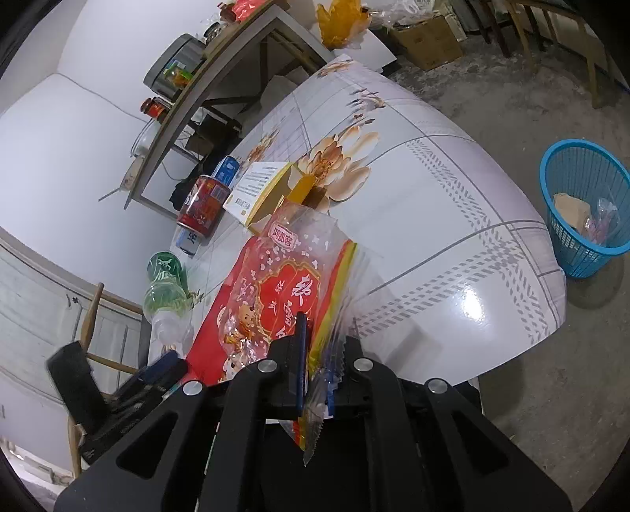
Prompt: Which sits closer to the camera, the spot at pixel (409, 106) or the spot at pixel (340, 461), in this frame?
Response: the spot at pixel (340, 461)

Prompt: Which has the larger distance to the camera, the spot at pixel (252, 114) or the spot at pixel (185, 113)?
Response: the spot at pixel (252, 114)

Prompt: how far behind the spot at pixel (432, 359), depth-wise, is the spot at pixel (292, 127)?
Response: 24.5 centimetres

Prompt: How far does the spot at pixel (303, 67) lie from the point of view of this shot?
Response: 101.7 centimetres

